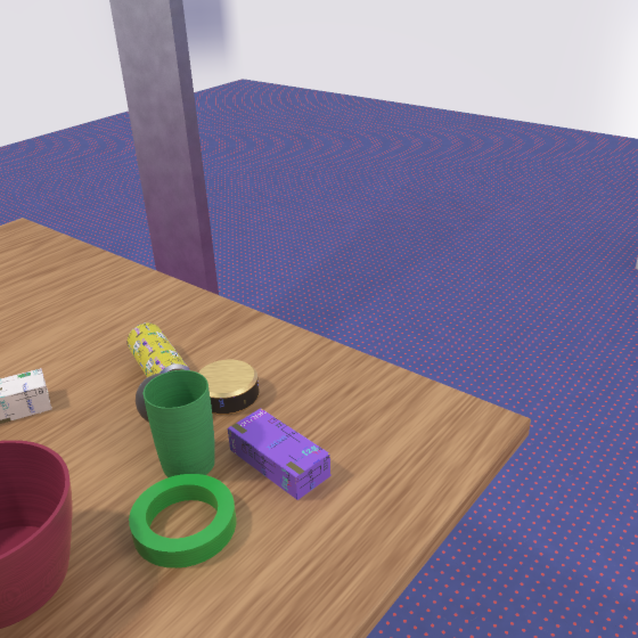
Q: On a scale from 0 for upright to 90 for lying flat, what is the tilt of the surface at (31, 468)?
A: 10 deg.
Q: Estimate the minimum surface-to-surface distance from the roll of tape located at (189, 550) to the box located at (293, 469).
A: 2.1 inches.
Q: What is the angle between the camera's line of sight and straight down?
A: 59 deg.
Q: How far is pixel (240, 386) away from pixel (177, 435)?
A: 6.1 inches.
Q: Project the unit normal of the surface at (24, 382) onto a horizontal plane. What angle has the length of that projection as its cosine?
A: 90 deg.
